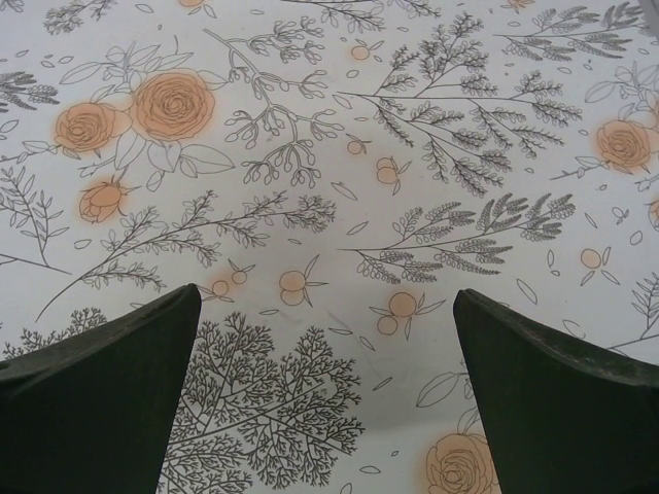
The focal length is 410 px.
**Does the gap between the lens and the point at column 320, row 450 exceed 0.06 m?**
yep

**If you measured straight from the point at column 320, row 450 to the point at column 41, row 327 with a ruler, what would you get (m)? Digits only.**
0.122

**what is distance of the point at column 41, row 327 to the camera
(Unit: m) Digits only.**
0.162

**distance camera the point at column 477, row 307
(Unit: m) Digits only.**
0.127

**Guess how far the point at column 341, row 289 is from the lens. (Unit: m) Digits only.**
0.173

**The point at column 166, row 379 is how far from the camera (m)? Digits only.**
0.119

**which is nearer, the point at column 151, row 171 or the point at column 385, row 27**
point at column 151, row 171

